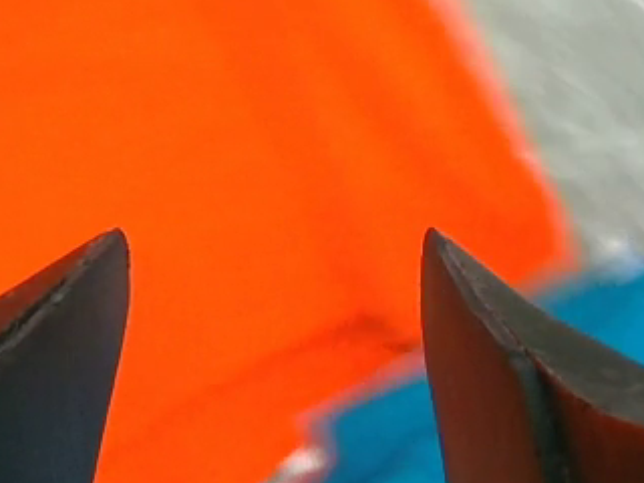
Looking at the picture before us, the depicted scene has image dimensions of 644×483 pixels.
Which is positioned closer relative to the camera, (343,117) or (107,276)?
(107,276)

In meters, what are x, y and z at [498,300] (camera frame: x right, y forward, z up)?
(0.024, 0.110, -0.008)

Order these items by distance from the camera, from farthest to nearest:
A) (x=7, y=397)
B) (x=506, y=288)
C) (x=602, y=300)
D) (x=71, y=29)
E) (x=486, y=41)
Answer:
(x=486, y=41)
(x=602, y=300)
(x=71, y=29)
(x=506, y=288)
(x=7, y=397)

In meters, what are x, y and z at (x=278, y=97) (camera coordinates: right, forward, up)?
(-0.019, 0.344, 0.063)

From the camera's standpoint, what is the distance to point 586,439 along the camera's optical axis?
6.5 cm

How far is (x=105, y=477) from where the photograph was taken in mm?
351

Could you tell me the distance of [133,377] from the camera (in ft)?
1.140

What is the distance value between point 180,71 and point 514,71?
162mm

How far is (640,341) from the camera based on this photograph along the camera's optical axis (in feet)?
1.104

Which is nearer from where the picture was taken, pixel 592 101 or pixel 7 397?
pixel 7 397

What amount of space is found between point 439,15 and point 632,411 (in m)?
0.317

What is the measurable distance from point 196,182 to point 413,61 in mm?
115

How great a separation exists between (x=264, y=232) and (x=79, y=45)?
0.112m

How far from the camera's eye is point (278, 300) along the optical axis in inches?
14.11

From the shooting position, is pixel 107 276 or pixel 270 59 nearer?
pixel 107 276

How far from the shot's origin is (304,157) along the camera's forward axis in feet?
1.154

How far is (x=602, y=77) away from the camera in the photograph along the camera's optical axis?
1.294 feet

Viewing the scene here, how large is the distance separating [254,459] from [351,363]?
61 millimetres

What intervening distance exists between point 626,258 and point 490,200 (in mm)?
87

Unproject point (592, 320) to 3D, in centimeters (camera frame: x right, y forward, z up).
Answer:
(11.2, 33.5, -3.2)

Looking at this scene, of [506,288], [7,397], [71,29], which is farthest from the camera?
[71,29]

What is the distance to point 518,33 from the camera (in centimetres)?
37.7

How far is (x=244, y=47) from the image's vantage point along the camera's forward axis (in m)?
0.336
